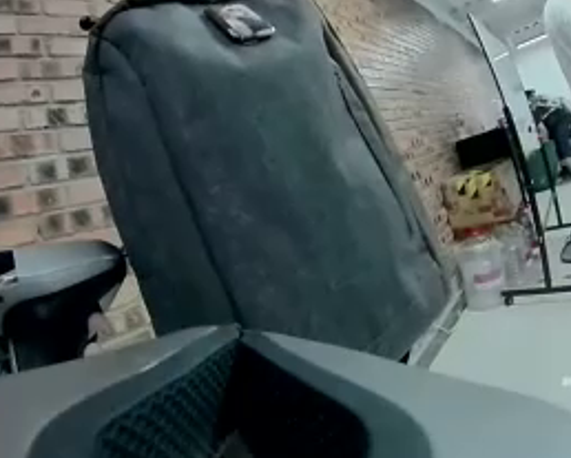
Q1. I need to know which is nearer the camera, point (47, 144) or point (563, 198).
A1. point (47, 144)

Q2. At what distance from the camera does point (514, 109) appear?
A2. 1.676 m

Q3. Compare the depth of point (377, 293) and point (191, 240). Which is farther?
A3. point (377, 293)

